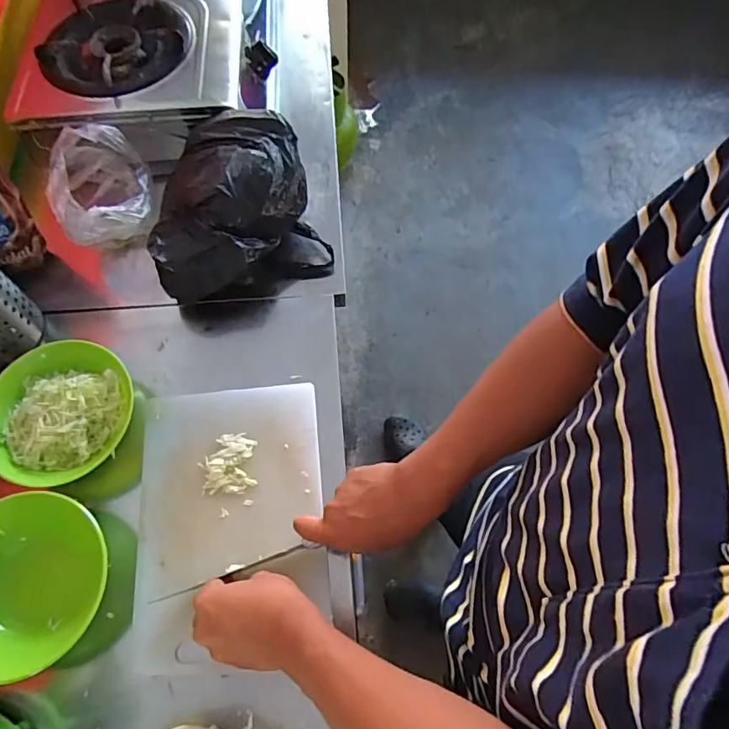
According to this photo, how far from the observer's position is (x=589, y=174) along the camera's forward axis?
1.803 meters

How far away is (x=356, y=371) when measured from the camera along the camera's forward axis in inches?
58.62

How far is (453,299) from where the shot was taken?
160.9cm

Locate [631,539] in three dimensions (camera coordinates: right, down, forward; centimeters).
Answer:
(12.7, 8.4, 24.4)

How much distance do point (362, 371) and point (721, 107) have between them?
1710 mm

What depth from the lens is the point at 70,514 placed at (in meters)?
0.542

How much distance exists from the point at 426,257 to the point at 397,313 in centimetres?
22.3

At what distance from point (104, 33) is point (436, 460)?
76.7cm

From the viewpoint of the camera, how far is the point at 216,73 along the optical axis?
745 mm

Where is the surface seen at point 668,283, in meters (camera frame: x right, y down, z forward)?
(0.160, -0.042, 0.277)

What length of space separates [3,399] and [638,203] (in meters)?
1.927

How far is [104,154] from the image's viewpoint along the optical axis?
2.194 feet

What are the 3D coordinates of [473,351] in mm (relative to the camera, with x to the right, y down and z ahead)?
(330, -36, 1554)

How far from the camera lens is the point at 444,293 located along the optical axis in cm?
160.8

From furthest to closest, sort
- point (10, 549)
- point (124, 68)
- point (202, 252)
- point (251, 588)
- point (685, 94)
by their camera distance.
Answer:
point (685, 94) → point (124, 68) → point (202, 252) → point (10, 549) → point (251, 588)

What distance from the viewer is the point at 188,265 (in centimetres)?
60.0

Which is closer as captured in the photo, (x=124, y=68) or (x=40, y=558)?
(x=40, y=558)

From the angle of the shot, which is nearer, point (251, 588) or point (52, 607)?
point (251, 588)

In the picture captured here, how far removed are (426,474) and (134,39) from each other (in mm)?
745

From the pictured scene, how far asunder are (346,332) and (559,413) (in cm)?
113.8

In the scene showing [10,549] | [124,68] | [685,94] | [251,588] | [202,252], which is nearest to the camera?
[251,588]

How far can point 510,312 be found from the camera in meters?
1.602

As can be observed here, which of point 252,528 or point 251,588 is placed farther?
point 252,528
